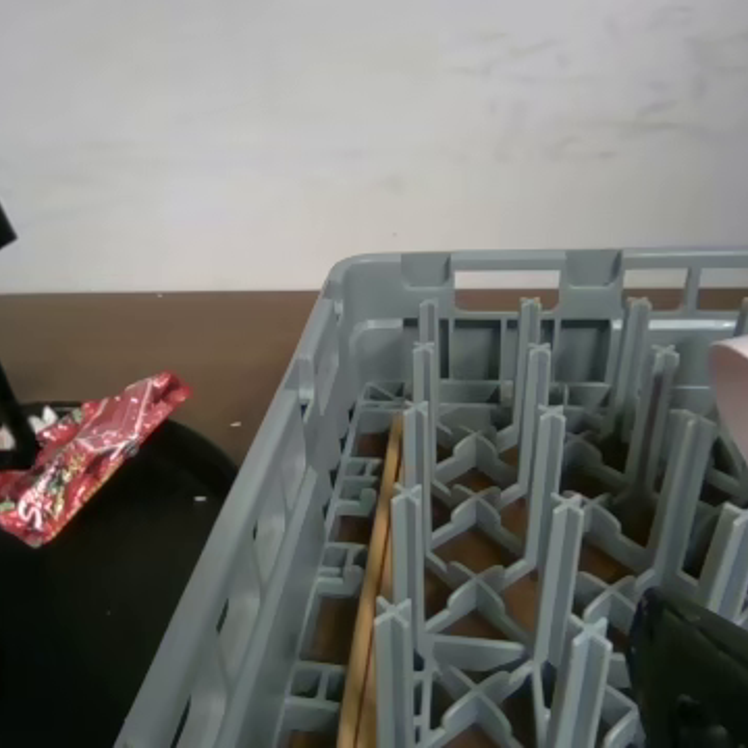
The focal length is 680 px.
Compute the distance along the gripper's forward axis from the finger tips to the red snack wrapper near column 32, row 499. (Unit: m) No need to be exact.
0.23 m more.
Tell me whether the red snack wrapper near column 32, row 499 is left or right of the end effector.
Left, I think.
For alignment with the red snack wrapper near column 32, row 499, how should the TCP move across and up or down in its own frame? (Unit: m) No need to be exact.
Shift 0.15 m to the left and 0.15 m down.
